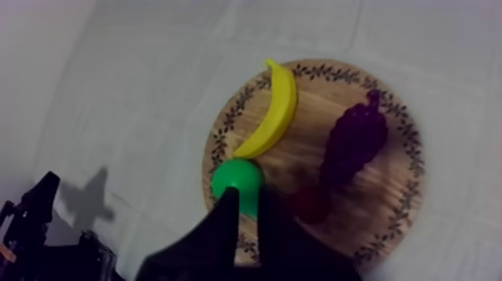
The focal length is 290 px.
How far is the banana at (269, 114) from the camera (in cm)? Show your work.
Actual span ≈ 12.6 cm
Edge pixels: (255, 156), (286, 68)
Apparent span = sqrt((286 - 255)^2 + (156 - 68)^2) = 93 px
Distance from the camera = focal length * actual span / apparent span = 290 * 12.6 / 93 = 39.3 cm
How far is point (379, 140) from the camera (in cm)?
31.7
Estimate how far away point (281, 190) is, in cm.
39.0
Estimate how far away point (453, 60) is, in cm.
33.6
